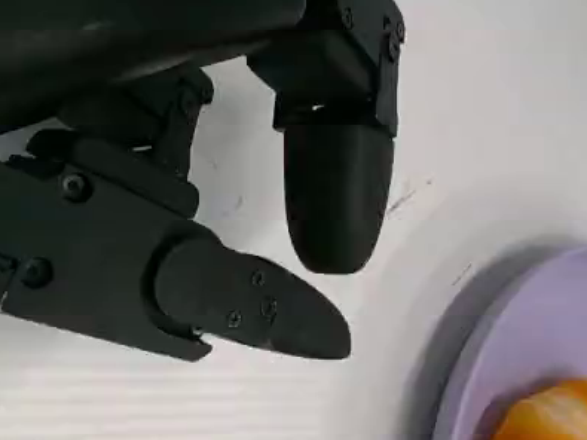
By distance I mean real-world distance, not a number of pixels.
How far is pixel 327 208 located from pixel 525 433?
0.148 meters

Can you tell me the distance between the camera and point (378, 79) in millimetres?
130

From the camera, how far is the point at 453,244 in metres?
0.243

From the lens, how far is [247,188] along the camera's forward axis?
19.7cm

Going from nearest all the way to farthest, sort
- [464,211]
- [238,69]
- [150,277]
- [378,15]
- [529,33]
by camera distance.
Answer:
[150,277] < [378,15] < [238,69] < [464,211] < [529,33]

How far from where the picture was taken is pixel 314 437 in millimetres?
208

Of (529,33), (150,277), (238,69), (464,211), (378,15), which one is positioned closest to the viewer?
(150,277)

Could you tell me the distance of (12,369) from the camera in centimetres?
16.1

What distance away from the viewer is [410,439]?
22.9cm

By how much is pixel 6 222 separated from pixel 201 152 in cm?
11.5

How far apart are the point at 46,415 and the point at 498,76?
0.726ft

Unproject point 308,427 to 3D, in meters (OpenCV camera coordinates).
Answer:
(0.005, 0.071, 0.206)

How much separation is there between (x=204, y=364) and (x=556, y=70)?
0.722ft

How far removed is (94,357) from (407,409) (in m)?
0.120

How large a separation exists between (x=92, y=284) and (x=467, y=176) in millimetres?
194

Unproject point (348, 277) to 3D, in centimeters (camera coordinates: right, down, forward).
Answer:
(2.0, 2.1, 21.7)

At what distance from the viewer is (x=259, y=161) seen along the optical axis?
19.9 centimetres

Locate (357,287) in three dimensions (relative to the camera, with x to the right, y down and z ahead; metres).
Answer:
(0.024, 0.025, 0.218)

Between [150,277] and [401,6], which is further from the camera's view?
[401,6]

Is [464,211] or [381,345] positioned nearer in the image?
[381,345]

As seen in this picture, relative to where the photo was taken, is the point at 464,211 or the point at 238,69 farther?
the point at 464,211

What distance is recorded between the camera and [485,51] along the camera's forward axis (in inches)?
10.11

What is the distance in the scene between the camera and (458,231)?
0.245m
